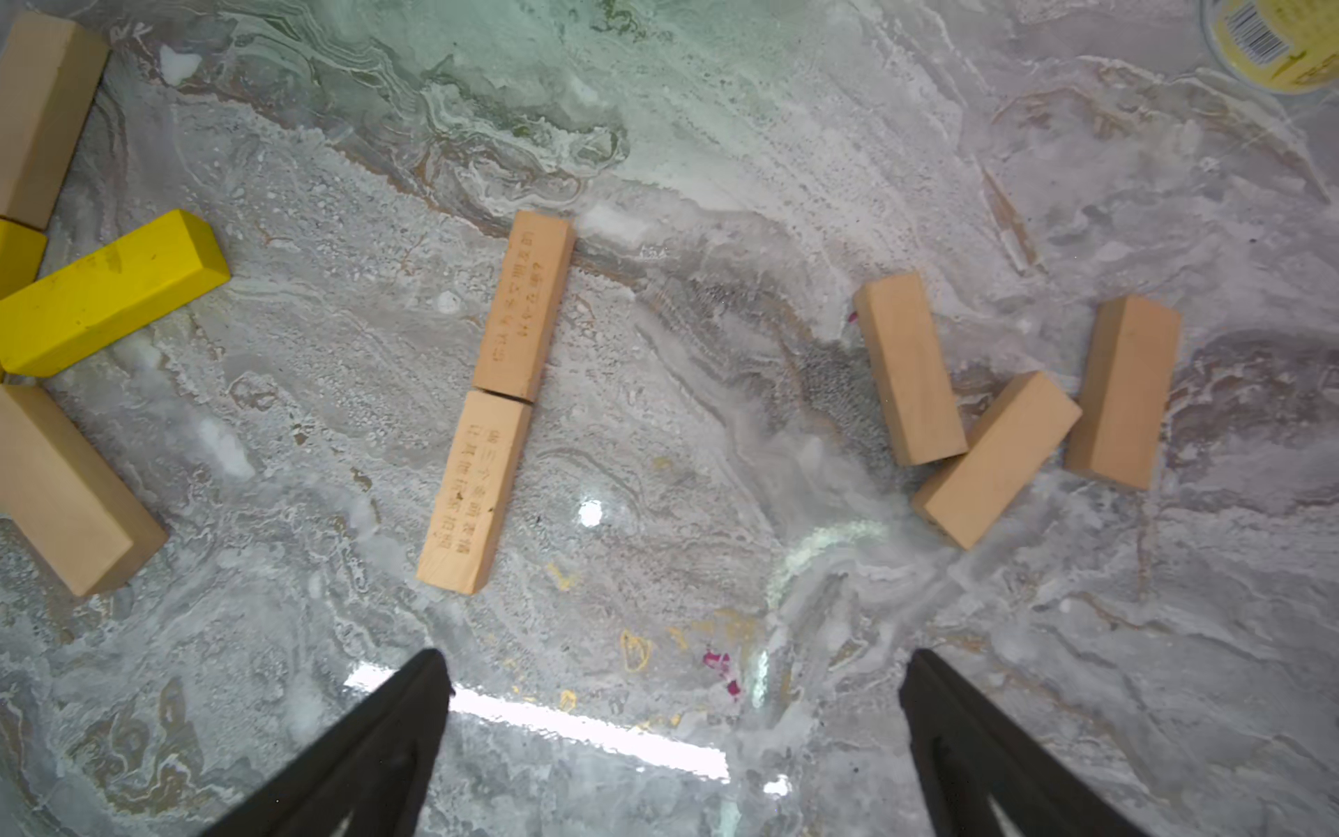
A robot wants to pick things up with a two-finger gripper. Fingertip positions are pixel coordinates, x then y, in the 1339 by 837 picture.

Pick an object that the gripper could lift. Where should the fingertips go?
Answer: [[455, 385], [559, 413]]

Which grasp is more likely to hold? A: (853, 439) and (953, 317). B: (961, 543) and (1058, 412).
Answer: A

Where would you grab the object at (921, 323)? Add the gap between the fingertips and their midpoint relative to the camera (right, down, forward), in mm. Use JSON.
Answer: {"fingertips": [[863, 465], [959, 352]], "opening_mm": 65, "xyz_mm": [107, -1, 208]}

